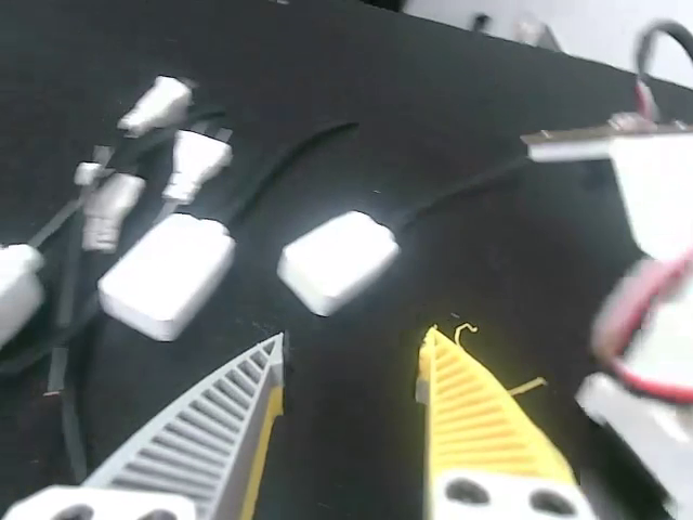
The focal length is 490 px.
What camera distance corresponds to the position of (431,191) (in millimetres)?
285

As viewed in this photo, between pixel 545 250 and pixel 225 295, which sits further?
pixel 545 250

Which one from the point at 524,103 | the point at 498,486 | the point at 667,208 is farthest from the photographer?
the point at 524,103

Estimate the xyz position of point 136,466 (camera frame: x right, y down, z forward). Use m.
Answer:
(-0.032, 0.034, 0.080)

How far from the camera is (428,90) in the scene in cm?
34.1

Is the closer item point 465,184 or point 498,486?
point 498,486

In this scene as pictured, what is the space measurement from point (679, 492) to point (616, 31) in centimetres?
102.2

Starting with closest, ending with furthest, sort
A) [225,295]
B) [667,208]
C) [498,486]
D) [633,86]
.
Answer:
[498,486] < [667,208] < [225,295] < [633,86]

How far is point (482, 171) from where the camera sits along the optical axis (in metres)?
0.306

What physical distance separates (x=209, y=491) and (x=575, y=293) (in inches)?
9.55

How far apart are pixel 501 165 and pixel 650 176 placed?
0.621ft

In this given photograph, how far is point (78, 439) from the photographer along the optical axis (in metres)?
0.170

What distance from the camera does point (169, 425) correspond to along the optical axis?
89mm

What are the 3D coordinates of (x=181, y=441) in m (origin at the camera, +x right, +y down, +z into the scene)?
(-0.026, 0.032, 0.086)

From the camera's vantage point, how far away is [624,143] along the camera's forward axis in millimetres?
133

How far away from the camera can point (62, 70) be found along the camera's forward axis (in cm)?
26.4

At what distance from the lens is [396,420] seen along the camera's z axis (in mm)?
202

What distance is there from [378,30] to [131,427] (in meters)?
0.318

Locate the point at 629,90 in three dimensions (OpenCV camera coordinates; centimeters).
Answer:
(24.4, -13.6, 40.9)

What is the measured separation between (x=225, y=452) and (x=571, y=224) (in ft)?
0.893

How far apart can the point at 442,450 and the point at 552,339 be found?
178mm

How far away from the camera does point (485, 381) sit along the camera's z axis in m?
0.106

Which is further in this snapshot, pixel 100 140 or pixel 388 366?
pixel 100 140
